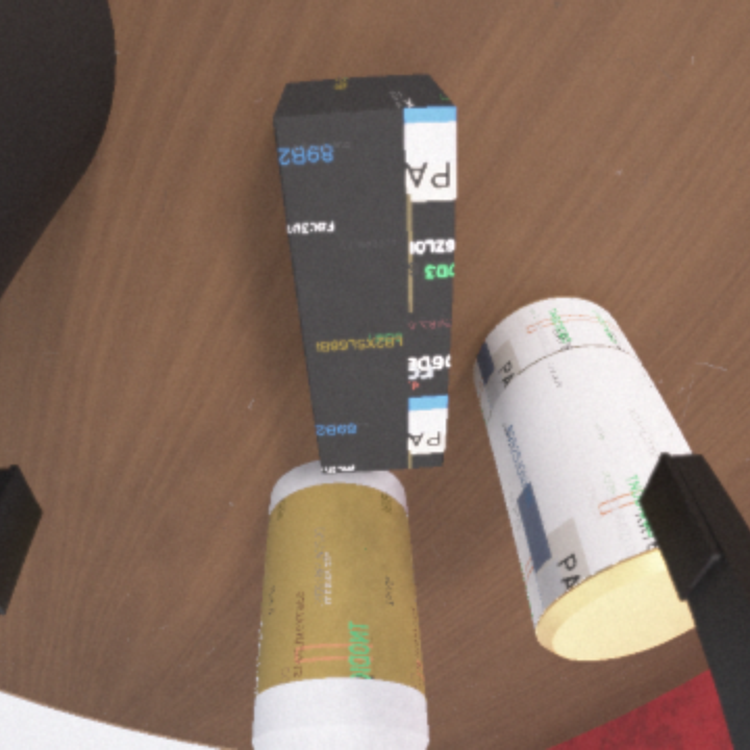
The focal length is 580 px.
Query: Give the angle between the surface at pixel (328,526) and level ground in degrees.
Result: 90°
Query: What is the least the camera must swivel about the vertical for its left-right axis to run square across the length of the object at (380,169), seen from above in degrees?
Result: 2°
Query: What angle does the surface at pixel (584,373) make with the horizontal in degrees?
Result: 90°
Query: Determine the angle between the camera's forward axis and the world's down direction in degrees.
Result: 40°
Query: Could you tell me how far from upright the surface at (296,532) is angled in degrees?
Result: 0°
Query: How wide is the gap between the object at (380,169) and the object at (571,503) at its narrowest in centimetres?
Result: 1.8 centimeters
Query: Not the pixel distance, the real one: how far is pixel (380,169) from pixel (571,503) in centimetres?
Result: 10.3 centimeters
